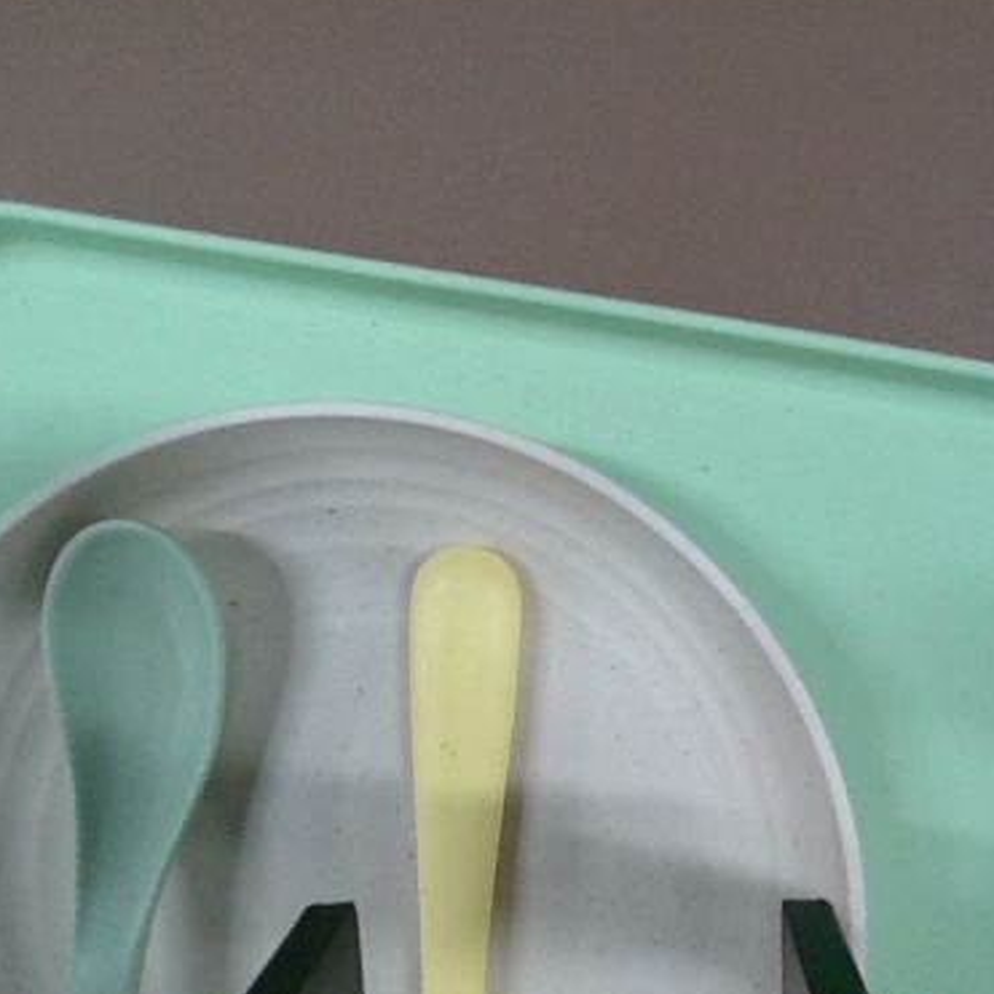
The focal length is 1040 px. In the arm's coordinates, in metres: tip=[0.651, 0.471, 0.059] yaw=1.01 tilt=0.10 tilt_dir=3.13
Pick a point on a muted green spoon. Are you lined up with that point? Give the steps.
Muted green spoon: at (124, 697)
Where the gripper would land: (597, 847)
Gap right in the image ≈ -0.092 m
Gap up in the image ≈ 0.034 m
Image right, in the arm's axes = (cos(yaw), sin(yaw)) = (cos(1.01), sin(1.01)) = (0.532, 0.847)
Image up, in the arm's axes = (-sin(yaw), cos(yaw)) = (-0.847, 0.532)
Move = gap right × image right + gap up × image up = -0.092 × (0.532, 0.847) + 0.034 × (-0.847, 0.532) = (-0.078, -0.060) m
Target = tip + move = (0.651, 0.471) + (-0.078, -0.060) = (0.573, 0.411) m
Length of the move = √((-0.078)² + (-0.060)²) = 0.098 m
Lined up (within 0.02 m)? 0.098 ≥ 0.02, so no
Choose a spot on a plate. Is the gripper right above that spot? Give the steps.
Plate: at (660, 697)
Where the gripper would land: (597, 847)
Gap right in the image ≈ 0.014 m
Gap up in the image ≈ 0.031 m
Image right, in the arm's axes = (cos(yaw), sin(yaw)) = (cos(1.01), sin(1.01)) = (0.532, 0.847)
Image up, in the arm's axes = (-sin(yaw), cos(yaw)) = (-0.847, 0.532)
Move = gap right × image right + gap up × image up = 0.014 × (0.532, 0.847) + 0.031 × (-0.847, 0.532) = (-0.019, 0.028) m
Target = tip + move = (0.651, 0.471) + (-0.019, 0.028) = (0.632, 0.499) m
Length of the move = √((-0.019)² + 0.028²) = 0.034 m
Lined up (within 0.02 m)? 0.034 ≥ 0.02, so no
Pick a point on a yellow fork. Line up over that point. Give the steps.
Yellow fork: at (462, 805)
Where the gripper would land: (597, 847)
Gap right in the image ≈ -0.027 m
Gap up in the image ≈ 0.011 m
Image right, in the arm's axes = (cos(yaw), sin(yaw)) = (cos(1.01), sin(1.01)) = (0.532, 0.847)
Image up, in the arm's axes = (-sin(yaw), cos(yaw)) = (-0.847, 0.532)
Move = gap right × image right + gap up × image up = -0.027 × (0.532, 0.847) + 0.011 × (-0.847, 0.532) = (-0.024, -0.017) m
Target = tip + move = (0.651, 0.471) + (-0.024, -0.017) = (0.627, 0.454) m
Length of the move = √((-0.024)² + (-0.017)²) = 0.029 m
Lined up to begin with (within 0.02 m)? 0.029 ≥ 0.02, so no
